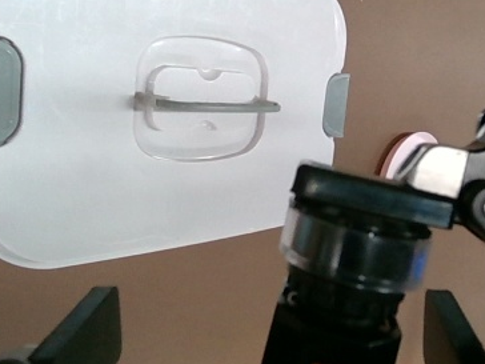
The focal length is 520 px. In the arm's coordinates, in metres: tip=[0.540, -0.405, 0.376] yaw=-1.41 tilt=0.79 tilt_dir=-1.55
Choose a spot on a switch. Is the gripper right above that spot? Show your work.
Switch: pixel (354, 303)
Where the gripper would land: (33, 178)
Error right in the picture ≈ 0.036 m
Error up in the picture ≈ -0.009 m
Picture right, in the arm's axes = (cos(yaw), sin(yaw)) = (cos(-1.41), sin(-1.41)) = (0.160, -0.987)
Picture up, in the arm's axes = (-sin(yaw), cos(yaw)) = (0.987, 0.160)
Move = error right · picture right + error up · picture up = 0.036 · (0.160, -0.987) + (-0.009) · (0.987, 0.160) = (-0.003, -0.037) m
Goal = tip + move = (0.540, -0.405) + (-0.003, -0.037) = (0.537, -0.442) m
Distance to move = √((-0.003)² + (-0.037)²) = 0.037 m
Lined up (within 0.02 m)? 0.037 ≥ 0.02, so no
